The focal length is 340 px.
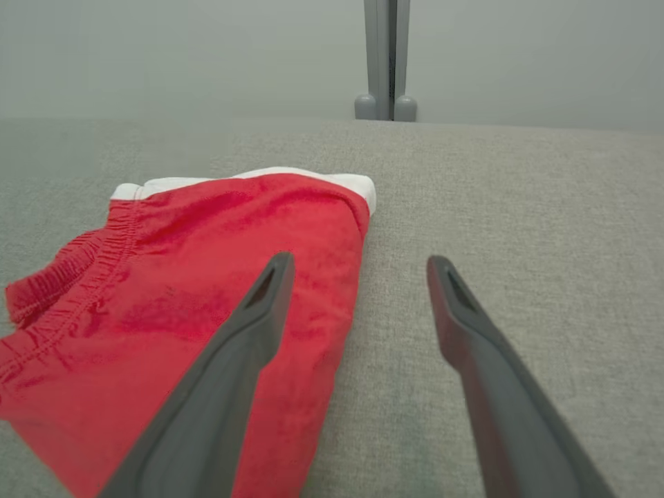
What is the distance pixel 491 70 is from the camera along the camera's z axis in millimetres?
490

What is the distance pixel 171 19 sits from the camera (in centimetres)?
55.8

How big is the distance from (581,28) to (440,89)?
20.5 centimetres

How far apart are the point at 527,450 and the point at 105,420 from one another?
0.146 meters

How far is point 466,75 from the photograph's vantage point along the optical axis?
1.663ft

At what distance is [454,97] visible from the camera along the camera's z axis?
1.769ft

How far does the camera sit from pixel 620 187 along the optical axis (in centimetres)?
21.9

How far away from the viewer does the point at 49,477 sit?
0.152m

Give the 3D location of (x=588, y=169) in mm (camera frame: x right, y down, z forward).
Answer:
(196, -61, 237)

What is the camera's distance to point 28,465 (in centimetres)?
15.6

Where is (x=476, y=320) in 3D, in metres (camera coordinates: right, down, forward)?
(0.034, 0.017, 0.077)

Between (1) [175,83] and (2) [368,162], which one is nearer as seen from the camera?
(2) [368,162]

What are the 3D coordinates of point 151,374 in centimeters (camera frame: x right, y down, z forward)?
(-7.4, 5.2, 14.4)

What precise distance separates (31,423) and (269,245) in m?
0.117

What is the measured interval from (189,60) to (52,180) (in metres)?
0.413

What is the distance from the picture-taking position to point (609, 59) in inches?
17.00

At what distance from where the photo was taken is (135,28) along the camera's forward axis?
586mm

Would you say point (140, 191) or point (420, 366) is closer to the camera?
point (420, 366)

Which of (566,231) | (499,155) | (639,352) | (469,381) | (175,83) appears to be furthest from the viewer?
(175,83)

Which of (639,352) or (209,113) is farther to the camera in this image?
(209,113)

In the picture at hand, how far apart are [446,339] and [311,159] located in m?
0.221

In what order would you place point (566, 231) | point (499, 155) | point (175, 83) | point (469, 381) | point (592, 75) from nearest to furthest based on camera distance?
point (469, 381), point (566, 231), point (499, 155), point (592, 75), point (175, 83)

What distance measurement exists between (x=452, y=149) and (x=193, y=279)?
22.0cm
